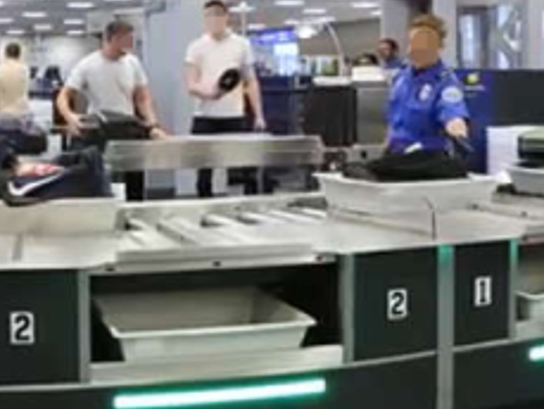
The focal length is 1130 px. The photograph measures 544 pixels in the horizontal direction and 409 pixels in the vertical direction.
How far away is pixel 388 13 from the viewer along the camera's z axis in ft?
38.9

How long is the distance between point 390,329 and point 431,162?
782mm

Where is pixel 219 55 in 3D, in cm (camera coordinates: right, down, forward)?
(-30, -84, 640)

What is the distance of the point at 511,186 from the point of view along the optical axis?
13.8 feet

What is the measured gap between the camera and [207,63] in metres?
6.41

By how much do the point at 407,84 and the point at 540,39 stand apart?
6633mm

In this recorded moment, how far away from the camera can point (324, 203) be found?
12.7 feet

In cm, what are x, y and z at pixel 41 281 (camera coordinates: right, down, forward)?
(-55, 18, 266)

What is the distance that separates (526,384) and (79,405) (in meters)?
1.30

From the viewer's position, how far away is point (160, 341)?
2749 millimetres

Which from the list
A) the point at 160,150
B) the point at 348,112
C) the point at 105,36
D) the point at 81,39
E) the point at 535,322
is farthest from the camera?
the point at 81,39

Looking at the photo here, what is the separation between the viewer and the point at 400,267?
3.02 metres

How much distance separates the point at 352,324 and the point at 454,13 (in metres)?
8.25

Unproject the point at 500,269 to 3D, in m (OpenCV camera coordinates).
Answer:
(0.62, 0.18, 3.22)

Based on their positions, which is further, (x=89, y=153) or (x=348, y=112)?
(x=348, y=112)

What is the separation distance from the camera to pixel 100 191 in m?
3.40

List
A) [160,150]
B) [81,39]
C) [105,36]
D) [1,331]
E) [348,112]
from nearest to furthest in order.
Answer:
[1,331] < [160,150] < [105,36] < [348,112] < [81,39]

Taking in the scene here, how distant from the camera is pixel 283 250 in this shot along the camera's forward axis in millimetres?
2888

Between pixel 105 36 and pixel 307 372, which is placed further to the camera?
pixel 105 36

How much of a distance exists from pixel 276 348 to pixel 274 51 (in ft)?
48.3

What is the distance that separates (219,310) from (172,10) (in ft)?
28.4

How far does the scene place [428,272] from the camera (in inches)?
121

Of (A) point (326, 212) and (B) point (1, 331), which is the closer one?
(B) point (1, 331)
